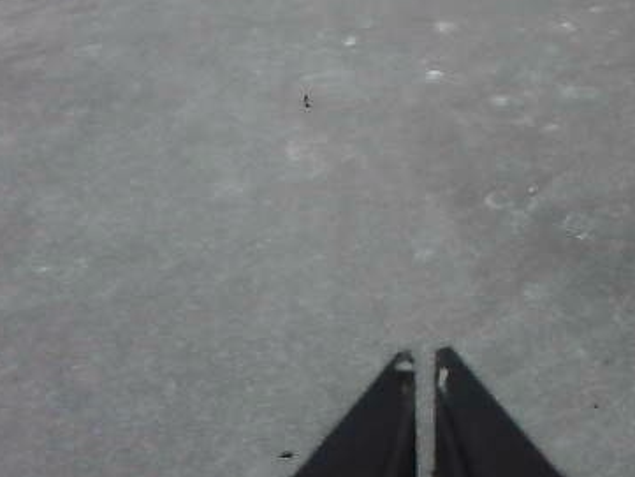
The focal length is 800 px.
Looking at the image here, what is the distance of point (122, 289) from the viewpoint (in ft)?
1.17

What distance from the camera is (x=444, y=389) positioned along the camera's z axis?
107 mm

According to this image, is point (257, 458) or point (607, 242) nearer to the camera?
point (257, 458)

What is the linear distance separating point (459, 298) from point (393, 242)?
48 millimetres

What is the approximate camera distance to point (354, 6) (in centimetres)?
57.5

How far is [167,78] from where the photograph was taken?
52.3cm

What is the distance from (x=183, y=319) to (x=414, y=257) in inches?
3.78

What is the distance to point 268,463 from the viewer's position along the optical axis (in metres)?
0.27

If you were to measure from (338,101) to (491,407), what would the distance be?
0.37 metres

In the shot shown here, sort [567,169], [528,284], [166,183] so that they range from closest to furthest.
[528,284] → [567,169] → [166,183]

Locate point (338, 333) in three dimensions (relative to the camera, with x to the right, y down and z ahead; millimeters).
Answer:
(8, 36, 309)

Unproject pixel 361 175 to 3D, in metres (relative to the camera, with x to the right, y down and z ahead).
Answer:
(0.022, -0.031, 0.395)

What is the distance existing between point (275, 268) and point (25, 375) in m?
0.10

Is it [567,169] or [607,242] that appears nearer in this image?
[607,242]

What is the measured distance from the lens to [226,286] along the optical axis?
34.5 cm

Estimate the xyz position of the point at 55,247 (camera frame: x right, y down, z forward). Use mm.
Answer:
(-119, 3, 391)

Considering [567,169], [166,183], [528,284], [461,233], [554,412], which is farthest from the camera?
[166,183]

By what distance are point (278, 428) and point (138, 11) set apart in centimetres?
44.8

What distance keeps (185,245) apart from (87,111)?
0.17 meters

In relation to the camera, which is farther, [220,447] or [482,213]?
[482,213]

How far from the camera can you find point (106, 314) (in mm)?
345

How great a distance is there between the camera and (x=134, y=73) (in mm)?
540

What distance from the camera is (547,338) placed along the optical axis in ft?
0.94
